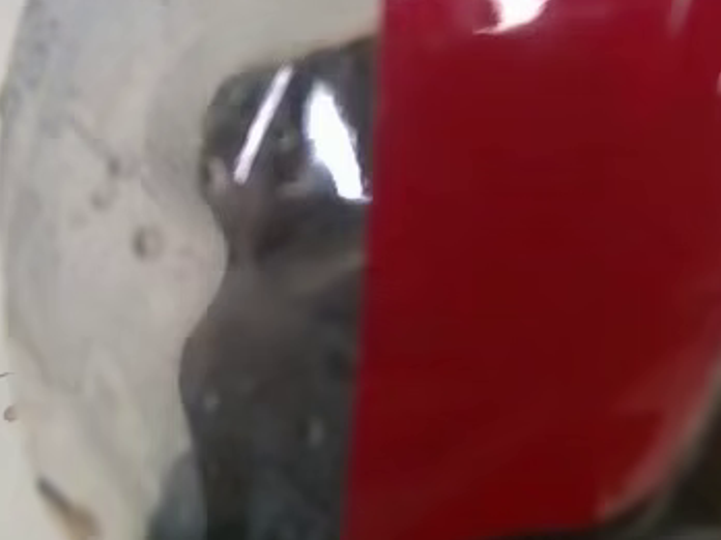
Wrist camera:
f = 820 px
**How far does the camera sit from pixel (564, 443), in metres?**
0.102

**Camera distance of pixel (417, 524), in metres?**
0.076

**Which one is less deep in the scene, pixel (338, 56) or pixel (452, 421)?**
pixel (452, 421)

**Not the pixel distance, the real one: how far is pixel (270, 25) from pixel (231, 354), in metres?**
0.082

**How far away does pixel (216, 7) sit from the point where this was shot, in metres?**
0.171

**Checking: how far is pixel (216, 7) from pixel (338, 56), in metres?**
0.037

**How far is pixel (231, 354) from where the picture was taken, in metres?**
0.107

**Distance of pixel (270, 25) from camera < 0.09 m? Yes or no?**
no

